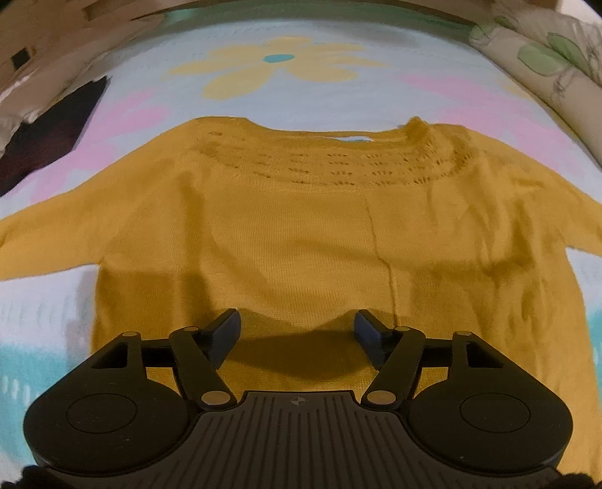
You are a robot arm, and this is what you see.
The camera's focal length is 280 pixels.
What's the z-distance of the mustard sweater seen at column 301, row 233 from the camera? Give it in inches.
=> roughly 6.9 inches
In the actual world, the point at column 137, row 139 is how far from the point at column 268, row 14? Give it in inches.
=> roughly 23.1 inches
Say the depth of the bed seen at column 433, row 87. Give it in inches.
=> roughly 12.1 inches
What's the distance from my viewpoint to the point at column 119, row 410? Give it in inches.
=> roughly 1.9 inches
Tell me the distance between the camera and the point at column 174, row 197. Give it in inches.
=> roughly 7.6 inches
What's the spatial distance between the bed seen at column 433, row 87 and the mustard sweater seen at column 301, row 233? Give it in inches.
=> roughly 12.6 inches
If I'm looking through this camera, how far away is the point at column 416, row 30? Give it in inches.
=> roughly 20.0 inches
Report the depth value at the point at column 268, row 14. Give it in inches.
=> roughly 21.0 inches
